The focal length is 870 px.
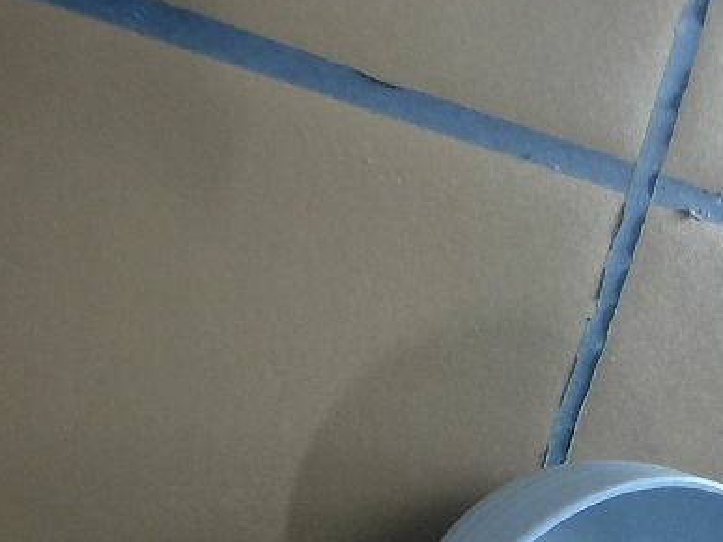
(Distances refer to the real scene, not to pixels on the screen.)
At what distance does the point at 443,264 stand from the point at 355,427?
0.06 meters

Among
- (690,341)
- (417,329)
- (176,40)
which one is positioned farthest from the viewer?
(690,341)

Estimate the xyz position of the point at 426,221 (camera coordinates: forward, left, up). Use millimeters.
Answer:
(265, -20, 15)

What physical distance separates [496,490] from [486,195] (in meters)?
0.09

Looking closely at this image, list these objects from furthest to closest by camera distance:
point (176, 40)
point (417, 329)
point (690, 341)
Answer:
point (690, 341) → point (417, 329) → point (176, 40)

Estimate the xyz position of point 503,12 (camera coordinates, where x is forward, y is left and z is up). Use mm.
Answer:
(261, -42, 78)

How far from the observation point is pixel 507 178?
271mm

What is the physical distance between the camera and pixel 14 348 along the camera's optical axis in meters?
0.23

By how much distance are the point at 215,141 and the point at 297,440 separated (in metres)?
0.09

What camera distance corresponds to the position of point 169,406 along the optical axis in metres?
0.25

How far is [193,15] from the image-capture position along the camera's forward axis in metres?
0.23

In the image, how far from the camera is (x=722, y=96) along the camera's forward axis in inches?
11.56

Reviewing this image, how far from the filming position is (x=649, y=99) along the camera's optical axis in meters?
0.28

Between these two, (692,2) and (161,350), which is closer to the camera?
(161,350)

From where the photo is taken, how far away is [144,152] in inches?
9.16

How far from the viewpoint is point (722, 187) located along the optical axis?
0.988ft

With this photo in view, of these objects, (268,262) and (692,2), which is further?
(692,2)

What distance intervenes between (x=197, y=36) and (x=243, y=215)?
51mm

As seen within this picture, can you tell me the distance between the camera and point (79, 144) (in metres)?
0.23

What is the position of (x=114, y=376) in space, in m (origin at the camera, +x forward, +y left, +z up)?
(0.241, 0.069, -0.030)

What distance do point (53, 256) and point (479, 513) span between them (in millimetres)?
141

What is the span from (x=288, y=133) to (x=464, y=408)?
0.345 feet

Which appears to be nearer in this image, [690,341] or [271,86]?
[271,86]
